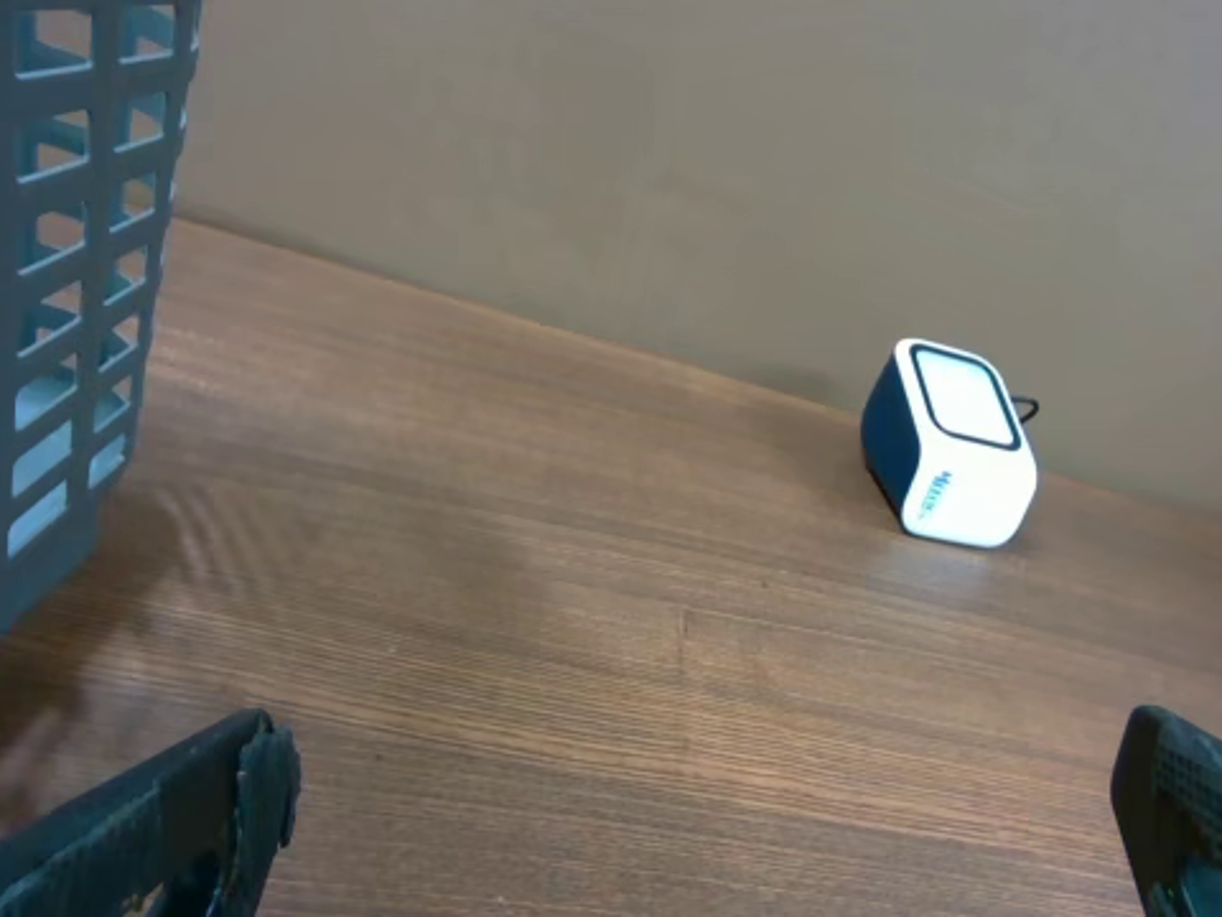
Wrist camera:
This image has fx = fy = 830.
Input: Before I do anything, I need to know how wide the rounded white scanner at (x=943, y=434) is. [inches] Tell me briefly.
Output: Around 4.6 in, I'd say.
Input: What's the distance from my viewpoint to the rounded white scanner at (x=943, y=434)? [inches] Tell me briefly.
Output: Looks like 20.0 in.
